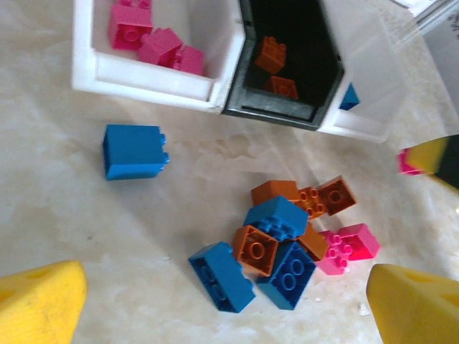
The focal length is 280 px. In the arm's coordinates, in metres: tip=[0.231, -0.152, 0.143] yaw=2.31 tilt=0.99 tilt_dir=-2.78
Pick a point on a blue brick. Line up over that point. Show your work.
Blue brick: at (294, 266)
Going straight down, the gripper lands at: (134, 290)
Offset right in the picture ≈ 0.133 m
Offset up in the picture ≈ 0.022 m
Picture right, in the arm's axes = (cos(yaw), sin(yaw)) = (cos(2.31), sin(2.31)) = (-0.674, 0.739)
Picture up, in the arm's axes = (-sin(yaw), cos(yaw)) = (-0.739, -0.674)
Move = offset right × picture right + offset up × picture up = 0.133 × (-0.674, 0.739) + 0.022 × (-0.739, -0.674) = (-0.106, 0.083) m
New position = tip + move = (0.231, -0.152) + (-0.106, 0.083) = (0.125, -0.069) m
Distance to move = √((-0.106)² + 0.083²) = 0.135 m
Lined up already (within 0.02 m)? 0.135 ≥ 0.02, so no
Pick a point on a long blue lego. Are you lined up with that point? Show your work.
Long blue lego: at (351, 99)
Going straight down, the gripper lands at: (134, 290)
Offset right in the picture ≈ 0.227 m
Offset up in the picture ≈ 0.227 m
Picture right, in the arm's axes = (cos(yaw), sin(yaw)) = (cos(2.31), sin(2.31)) = (-0.674, 0.739)
Picture up, in the arm's axes = (-sin(yaw), cos(yaw)) = (-0.739, -0.674)
Move = offset right × picture right + offset up × picture up = 0.227 × (-0.674, 0.739) + 0.227 × (-0.739, -0.674) = (-0.321, 0.015) m
New position = tip + move = (0.231, -0.152) + (-0.321, 0.015) = (-0.090, -0.137) m
Distance to move = √((-0.321)² + 0.015²) = 0.321 m
Lined up (within 0.02 m)? 0.321 ≥ 0.02, so no
